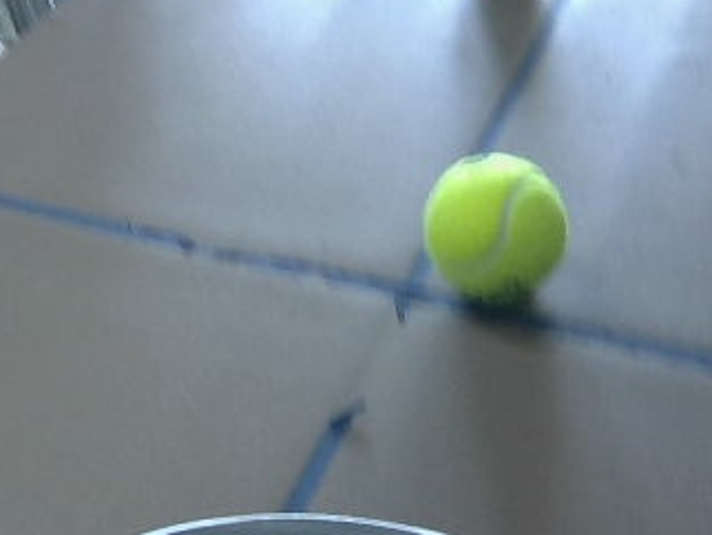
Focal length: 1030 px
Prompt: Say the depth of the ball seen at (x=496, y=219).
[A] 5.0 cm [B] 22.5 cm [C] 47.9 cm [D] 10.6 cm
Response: C

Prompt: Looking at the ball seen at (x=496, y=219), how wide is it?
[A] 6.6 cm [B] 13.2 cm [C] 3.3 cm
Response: A

